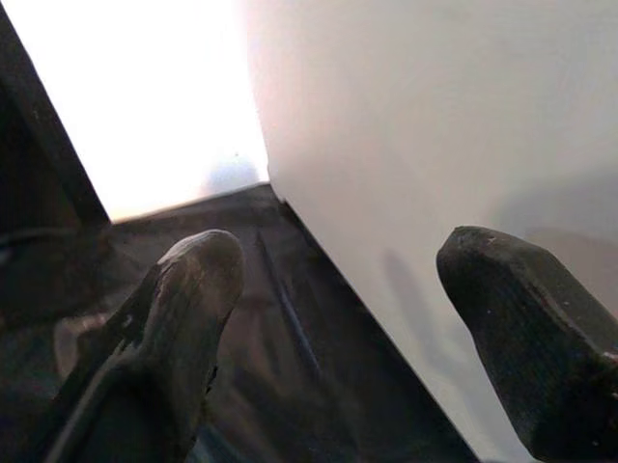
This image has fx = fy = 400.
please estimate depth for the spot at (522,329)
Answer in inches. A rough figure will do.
3 inches
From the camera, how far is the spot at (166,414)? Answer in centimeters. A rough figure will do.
6 centimeters
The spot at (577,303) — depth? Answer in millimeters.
63 millimeters
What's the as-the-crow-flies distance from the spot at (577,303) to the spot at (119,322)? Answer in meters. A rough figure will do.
0.07 meters
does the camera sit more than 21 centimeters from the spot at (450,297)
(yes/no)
no
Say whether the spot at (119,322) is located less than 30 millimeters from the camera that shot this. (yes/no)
no
